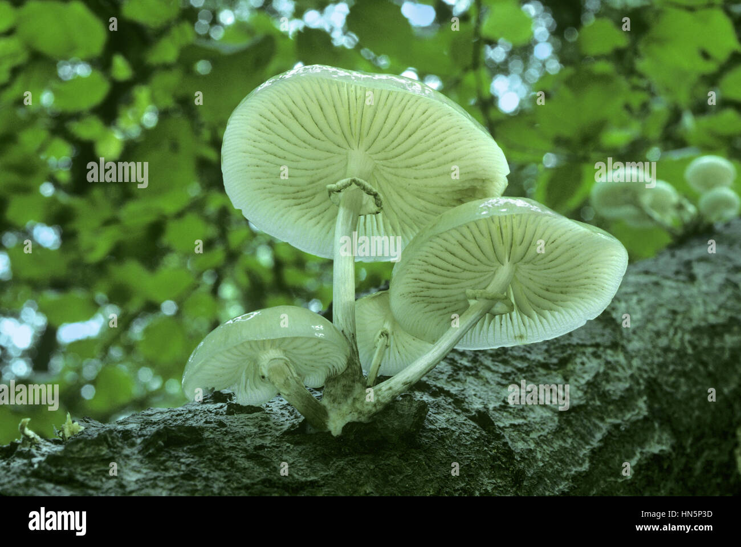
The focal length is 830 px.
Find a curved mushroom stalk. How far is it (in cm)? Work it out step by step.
Pixel: (345, 257)
Edges: (353, 177), (355, 351)
Size in the image = √((355 - 353)² + (351 - 177)²) = 174 px
True size ≈ 4.4 cm
Distance = focal length × true size / size in the image = 830 × 4.4 / 174 = 21.0 cm
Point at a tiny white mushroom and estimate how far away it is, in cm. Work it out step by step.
Pixel: (269, 358)
Edges: (185, 367), (348, 353)
Size in the image = √((348 - 185)² + (367 - 353)²) = 164 px
True size ≈ 3.6 cm
Distance = focal length × true size / size in the image = 830 × 3.6 / 164 = 18.2 cm
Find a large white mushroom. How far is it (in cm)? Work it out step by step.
Pixel: (353, 163)
Edges: (222, 165), (506, 163)
Size in the image = √((506 - 222)² + (165 - 163)²) = 284 px
True size ≈ 7.6 cm
Distance = focal length × true size / size in the image = 830 × 7.6 / 284 = 22.2 cm
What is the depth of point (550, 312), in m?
0.228
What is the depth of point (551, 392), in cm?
22.5
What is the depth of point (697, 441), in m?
0.245
